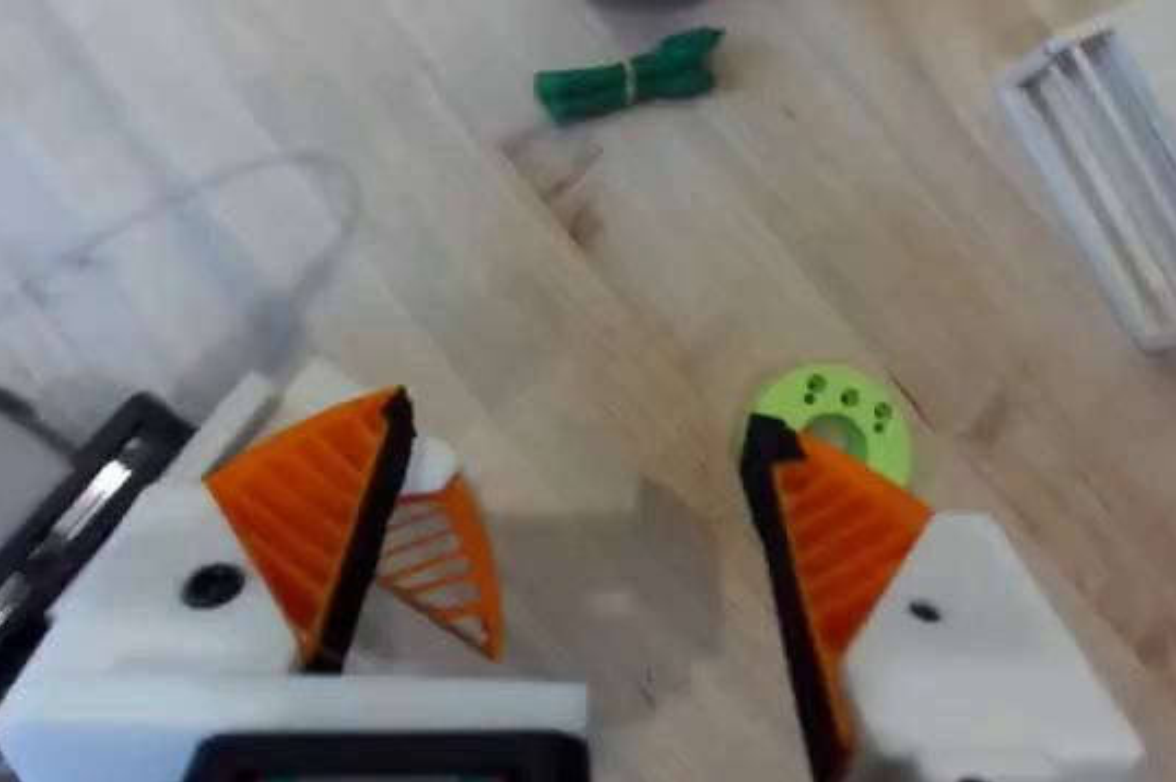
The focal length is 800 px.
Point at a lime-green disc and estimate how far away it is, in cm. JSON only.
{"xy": [825, 400], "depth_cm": 40.8}
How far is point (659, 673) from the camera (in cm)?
39.6
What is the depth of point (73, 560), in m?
0.19
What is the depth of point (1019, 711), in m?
0.11
